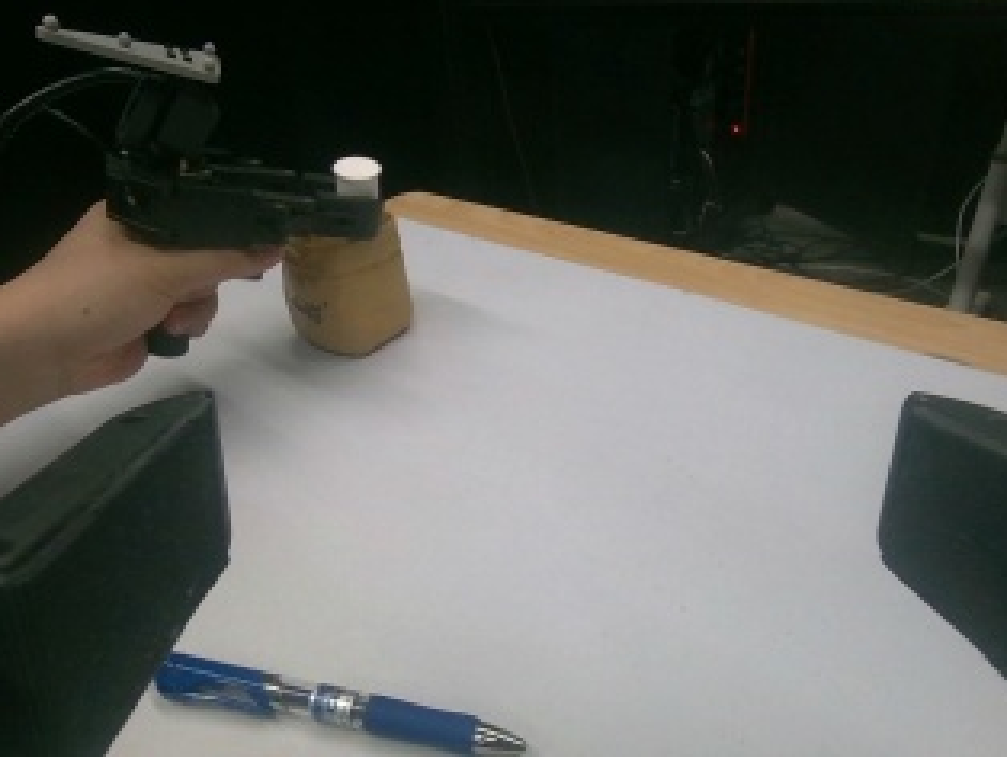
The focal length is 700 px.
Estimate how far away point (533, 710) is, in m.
0.235
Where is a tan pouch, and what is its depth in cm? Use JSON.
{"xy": [347, 299], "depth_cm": 42.4}
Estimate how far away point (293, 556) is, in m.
0.306
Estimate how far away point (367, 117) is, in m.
1.246
